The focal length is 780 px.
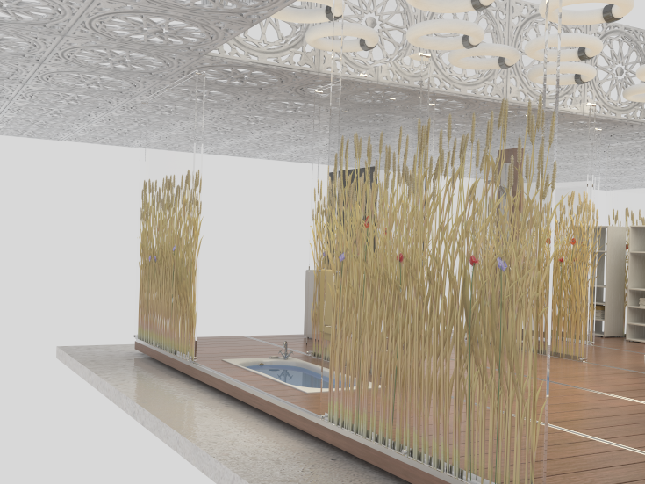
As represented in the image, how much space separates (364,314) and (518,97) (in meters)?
1.56

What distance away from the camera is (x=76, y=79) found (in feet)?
27.7

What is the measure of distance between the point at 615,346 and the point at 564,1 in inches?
188

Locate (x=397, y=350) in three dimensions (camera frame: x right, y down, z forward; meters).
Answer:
(0.39, 0.56, 4.04)

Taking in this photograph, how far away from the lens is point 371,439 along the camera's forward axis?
422 cm

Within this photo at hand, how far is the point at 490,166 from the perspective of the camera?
345 centimetres

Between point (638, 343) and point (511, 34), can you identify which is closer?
point (511, 34)

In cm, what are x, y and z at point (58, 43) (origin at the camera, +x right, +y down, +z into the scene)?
(-235, -177, 694)

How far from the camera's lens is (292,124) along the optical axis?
1102cm

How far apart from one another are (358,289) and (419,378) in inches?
28.6

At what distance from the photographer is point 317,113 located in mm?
7586

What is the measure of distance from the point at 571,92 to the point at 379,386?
6.53m

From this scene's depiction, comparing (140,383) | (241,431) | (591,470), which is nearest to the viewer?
(591,470)

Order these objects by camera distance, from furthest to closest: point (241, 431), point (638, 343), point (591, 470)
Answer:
point (638, 343) > point (241, 431) > point (591, 470)

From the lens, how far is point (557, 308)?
26.6 ft

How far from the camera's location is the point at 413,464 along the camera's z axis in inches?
154

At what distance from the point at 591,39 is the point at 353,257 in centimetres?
409

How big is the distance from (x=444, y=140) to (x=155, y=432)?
3.03 metres

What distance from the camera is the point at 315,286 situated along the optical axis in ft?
24.6

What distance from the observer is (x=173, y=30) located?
6.38 m

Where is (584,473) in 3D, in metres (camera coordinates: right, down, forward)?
(1.28, 1.12, 3.78)

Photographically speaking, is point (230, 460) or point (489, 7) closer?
point (489, 7)

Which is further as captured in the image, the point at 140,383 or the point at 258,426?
the point at 140,383
